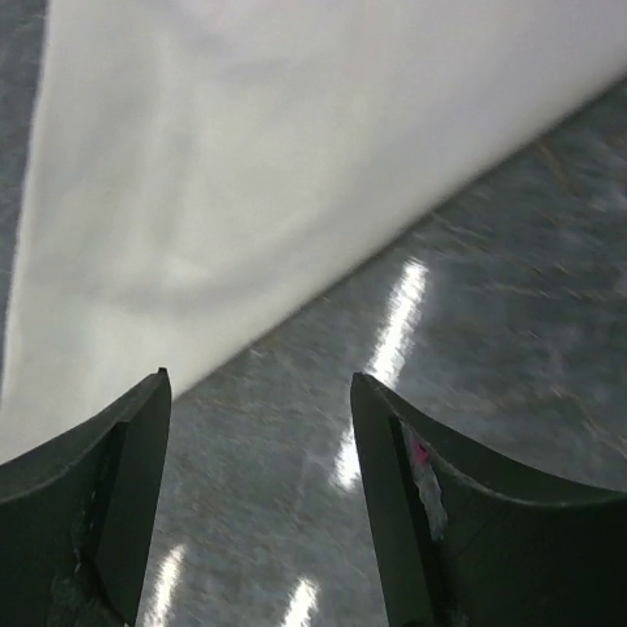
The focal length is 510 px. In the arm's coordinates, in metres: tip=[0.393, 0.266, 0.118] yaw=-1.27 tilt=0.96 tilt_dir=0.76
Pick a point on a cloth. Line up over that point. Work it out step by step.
Cloth: pixel (233, 149)
Spot straight below the gripper: (381, 351)
Error right in the picture ≈ -0.085 m
Error up in the picture ≈ 0.106 m
Picture right, in the arm's axes = (cos(yaw), sin(yaw)) = (cos(-1.27), sin(-1.27)) = (0.296, -0.955)
Picture up, in the arm's axes = (-sin(yaw), cos(yaw)) = (0.955, 0.296)
Move = error right * picture right + error up * picture up = -0.085 * (0.296, -0.955) + 0.106 * (0.955, 0.296) = (0.076, 0.113) m
Target = tip + move = (0.393, 0.266) + (0.076, 0.113) = (0.469, 0.379) m
Length of the move = sqrt(0.076^2 + 0.113^2) = 0.136 m
Lined up before moving (within 0.02 m)? 0.136 >= 0.02, so no
